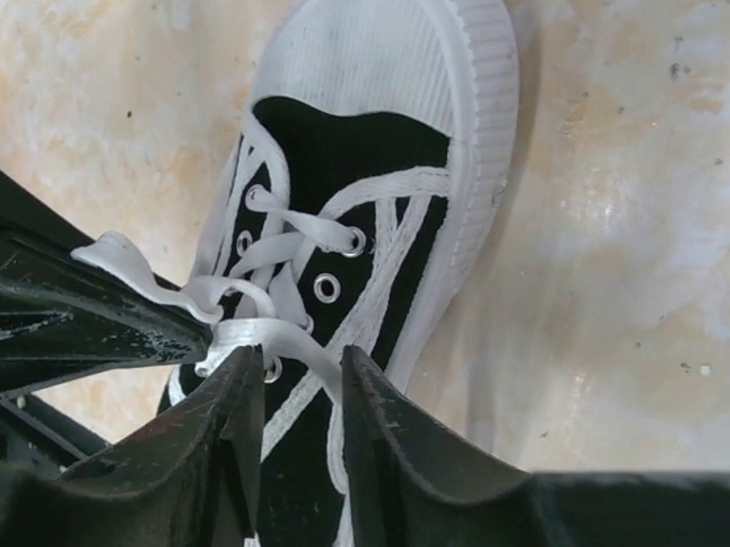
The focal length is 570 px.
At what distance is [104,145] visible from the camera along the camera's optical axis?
0.30m

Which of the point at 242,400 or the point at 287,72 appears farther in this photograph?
the point at 287,72

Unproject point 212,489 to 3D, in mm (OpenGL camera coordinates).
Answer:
(-21, -29, -75)

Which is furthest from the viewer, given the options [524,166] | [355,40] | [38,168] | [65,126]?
[38,168]

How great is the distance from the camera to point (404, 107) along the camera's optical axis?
0.15 m

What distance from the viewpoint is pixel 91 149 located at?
30.5 centimetres

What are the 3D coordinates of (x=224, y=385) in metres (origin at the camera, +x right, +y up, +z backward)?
(-0.027, -0.022, -0.107)

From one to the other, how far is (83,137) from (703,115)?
29.2 cm

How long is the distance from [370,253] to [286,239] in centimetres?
2.9

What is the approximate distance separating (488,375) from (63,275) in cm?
14.0

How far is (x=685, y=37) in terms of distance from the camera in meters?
0.16

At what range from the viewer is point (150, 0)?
0.26 m

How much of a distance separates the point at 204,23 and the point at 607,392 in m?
0.22

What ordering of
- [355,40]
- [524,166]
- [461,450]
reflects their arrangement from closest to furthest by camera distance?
[461,450], [355,40], [524,166]

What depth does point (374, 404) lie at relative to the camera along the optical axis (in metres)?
0.10

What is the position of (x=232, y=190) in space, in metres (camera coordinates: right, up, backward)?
(-0.046, 0.029, -0.195)

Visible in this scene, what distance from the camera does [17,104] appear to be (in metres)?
0.34

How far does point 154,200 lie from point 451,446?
0.24 metres

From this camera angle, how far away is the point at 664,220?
0.546ft

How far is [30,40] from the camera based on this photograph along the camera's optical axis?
322 mm

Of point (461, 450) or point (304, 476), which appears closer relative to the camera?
point (461, 450)

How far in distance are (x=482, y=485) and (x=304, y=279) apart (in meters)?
0.11

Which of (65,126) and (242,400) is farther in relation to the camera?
(65,126)
